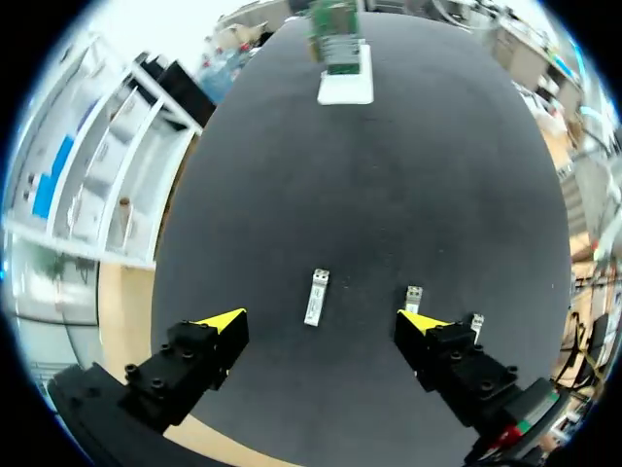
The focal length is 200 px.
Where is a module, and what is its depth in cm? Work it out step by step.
Pixel: (316, 297)
Opposite edges: (311, 325), (322, 269)
Size in pixels = sqrt((322 - 311)**2 + (325 - 269)**2) = 57 px
Physical size ~ 5.7 cm
Depth = focal length * physical size / size in pixels = 200 * 5.7 / 57 = 20.0 cm
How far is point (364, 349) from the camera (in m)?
0.175
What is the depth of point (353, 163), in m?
0.226
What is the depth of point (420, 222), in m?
0.195
